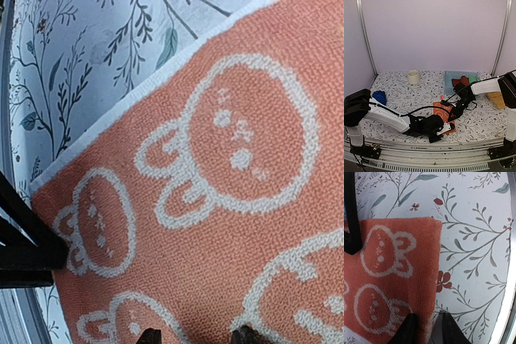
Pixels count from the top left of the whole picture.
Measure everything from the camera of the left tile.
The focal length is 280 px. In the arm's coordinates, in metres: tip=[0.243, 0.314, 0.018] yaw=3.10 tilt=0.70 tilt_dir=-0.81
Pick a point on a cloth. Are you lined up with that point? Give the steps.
Cloth: at (258, 206)
Where the gripper would land, going straight down: (197, 338)
Gap right in the image ≈ 0.023 m
Gap up in the image ≈ 0.049 m
Image right, in the arm's axes = (cos(yaw), sin(yaw)) = (cos(3.10), sin(3.10)) = (-0.999, 0.042)
Image up, in the arm's axes = (-sin(yaw), cos(yaw)) = (-0.042, -0.999)
Move = gap right × image right + gap up × image up = 0.023 × (-0.999, 0.042) + 0.049 × (-0.042, -0.999) = (-0.025, -0.048) m
Target = tip + move = (0.243, 0.314) + (-0.025, -0.048) = (0.218, 0.266) m
Distance to move = √((-0.025)² + (-0.048)²) = 0.054 m
Lined up (within 0.02 m)? 0.054 ≥ 0.02, so no
